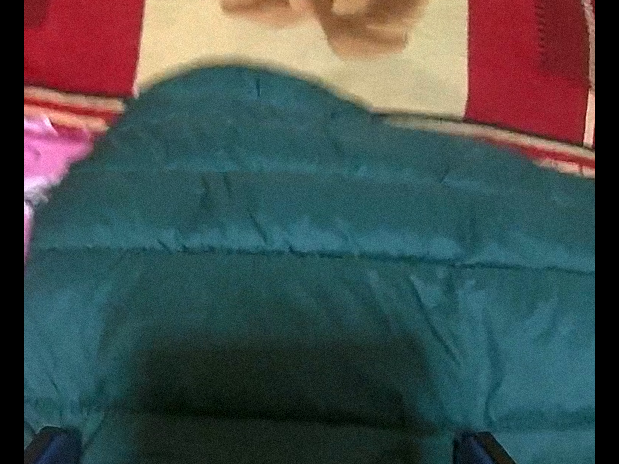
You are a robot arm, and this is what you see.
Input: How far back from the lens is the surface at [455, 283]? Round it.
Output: 13 centimeters.
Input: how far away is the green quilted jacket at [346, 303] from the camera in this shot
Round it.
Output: 13 centimeters.
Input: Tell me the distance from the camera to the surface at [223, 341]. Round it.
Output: 12 centimeters.
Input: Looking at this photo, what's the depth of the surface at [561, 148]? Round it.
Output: 38 centimeters.
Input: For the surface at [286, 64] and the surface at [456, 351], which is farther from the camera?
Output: The surface at [286, 64].
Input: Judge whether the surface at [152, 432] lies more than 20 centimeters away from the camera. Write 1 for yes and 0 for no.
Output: 0
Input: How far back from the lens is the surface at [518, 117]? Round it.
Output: 37 centimeters.
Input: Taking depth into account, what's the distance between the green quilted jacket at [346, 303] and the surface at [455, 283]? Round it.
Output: 4 centimeters.
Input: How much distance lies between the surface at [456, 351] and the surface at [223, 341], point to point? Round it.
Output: 7 centimeters.
